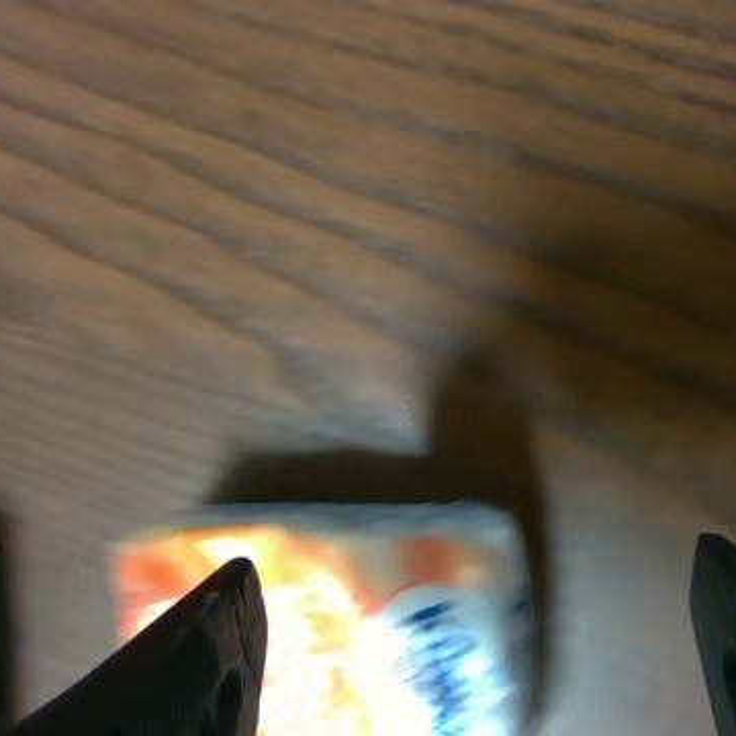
how far to the snack bag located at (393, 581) from the fingertips
-> 1.2 inches
